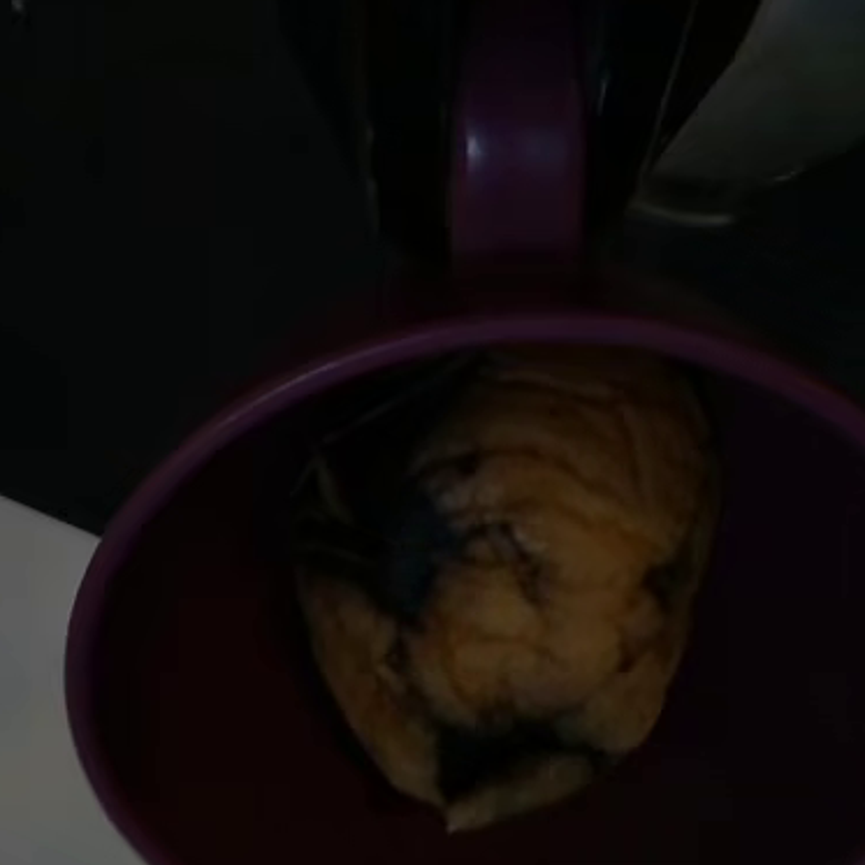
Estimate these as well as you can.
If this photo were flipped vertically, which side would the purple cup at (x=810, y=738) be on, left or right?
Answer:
Right.
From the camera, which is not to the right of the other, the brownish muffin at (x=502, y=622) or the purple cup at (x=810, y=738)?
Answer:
The brownish muffin.
